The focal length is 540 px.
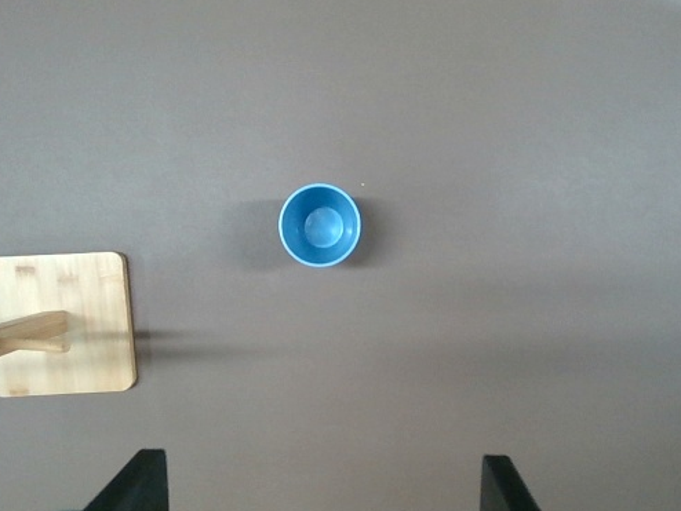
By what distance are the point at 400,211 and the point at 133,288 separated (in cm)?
31.9

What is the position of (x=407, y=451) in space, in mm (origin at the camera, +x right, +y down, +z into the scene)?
(80, 235, 628)

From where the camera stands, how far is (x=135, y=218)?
2.012ft

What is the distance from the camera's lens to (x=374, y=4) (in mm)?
608

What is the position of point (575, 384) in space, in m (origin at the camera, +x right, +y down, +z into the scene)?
(0.284, 0.157, 0.628)

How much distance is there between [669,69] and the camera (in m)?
0.61

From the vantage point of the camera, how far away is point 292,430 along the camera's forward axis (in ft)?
2.05

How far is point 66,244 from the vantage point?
0.61m

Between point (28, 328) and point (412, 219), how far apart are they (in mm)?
413

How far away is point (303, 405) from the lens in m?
0.62

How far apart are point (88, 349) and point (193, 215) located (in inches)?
7.60

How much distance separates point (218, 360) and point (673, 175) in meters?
0.58

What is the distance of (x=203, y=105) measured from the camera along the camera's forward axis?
0.61 meters

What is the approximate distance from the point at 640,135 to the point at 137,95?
0.58m

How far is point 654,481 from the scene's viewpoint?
634mm

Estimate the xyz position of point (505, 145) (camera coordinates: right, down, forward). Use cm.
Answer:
(19.0, -12.7, 61.6)

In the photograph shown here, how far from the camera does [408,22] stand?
60.9 centimetres

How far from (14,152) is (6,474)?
0.37 meters
